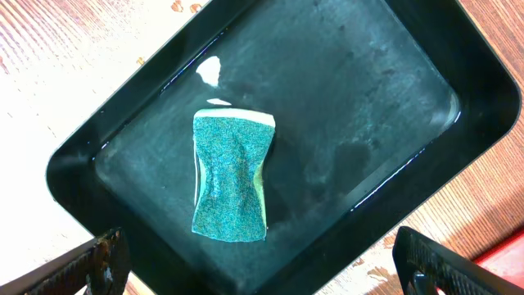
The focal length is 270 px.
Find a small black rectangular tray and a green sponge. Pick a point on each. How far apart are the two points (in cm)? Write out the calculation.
Small black rectangular tray: at (458, 91), depth: about 20.4 cm
Green sponge: at (231, 179), depth: about 17.1 cm
Gap in the image plane: about 18.4 cm
Depth gap = 20.4 - 17.1 = 3.3 cm
Distance = sqrt(gap in the image plane^2 + depth gap^2) = sqrt(18.4^2 + 3.3^2) = 18.7 cm
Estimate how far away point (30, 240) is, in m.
0.214
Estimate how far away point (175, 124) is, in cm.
20.3
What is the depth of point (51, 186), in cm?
16.6
